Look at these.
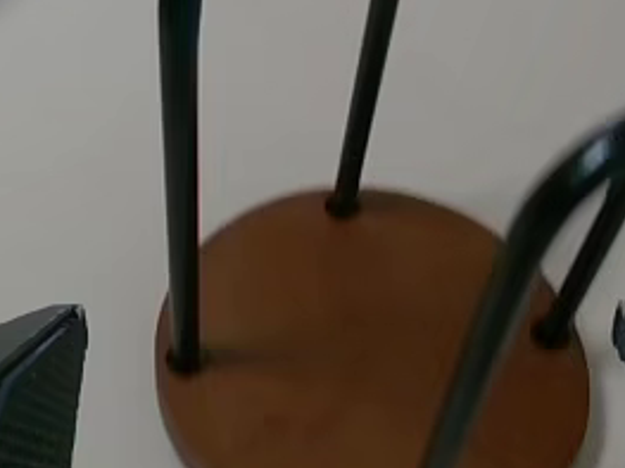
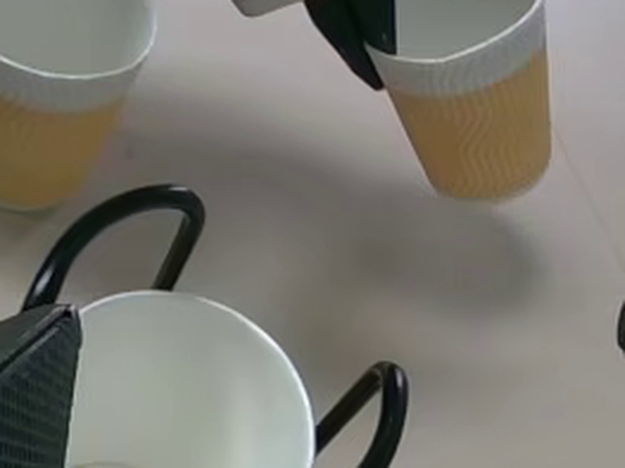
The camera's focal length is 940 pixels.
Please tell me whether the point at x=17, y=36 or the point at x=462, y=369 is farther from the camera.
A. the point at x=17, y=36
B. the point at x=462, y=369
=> B.
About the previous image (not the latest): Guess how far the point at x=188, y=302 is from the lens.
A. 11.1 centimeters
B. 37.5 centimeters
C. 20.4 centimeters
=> C.
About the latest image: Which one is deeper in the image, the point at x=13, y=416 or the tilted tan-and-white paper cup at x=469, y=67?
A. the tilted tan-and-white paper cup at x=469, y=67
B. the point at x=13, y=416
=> A.
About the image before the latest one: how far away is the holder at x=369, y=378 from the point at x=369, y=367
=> 0.4 centimeters
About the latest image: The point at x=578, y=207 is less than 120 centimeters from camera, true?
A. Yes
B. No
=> A.
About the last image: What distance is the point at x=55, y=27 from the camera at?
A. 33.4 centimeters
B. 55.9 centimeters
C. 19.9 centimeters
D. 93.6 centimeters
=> A.
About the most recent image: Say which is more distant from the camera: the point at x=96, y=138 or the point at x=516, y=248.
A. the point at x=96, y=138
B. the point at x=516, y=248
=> B.
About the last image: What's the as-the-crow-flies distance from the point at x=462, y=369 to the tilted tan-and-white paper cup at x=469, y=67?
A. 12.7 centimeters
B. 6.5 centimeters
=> A.
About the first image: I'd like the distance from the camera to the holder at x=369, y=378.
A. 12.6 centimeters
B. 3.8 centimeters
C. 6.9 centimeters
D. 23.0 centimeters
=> D.
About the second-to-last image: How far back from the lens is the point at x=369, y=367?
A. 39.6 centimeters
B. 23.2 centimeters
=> B.
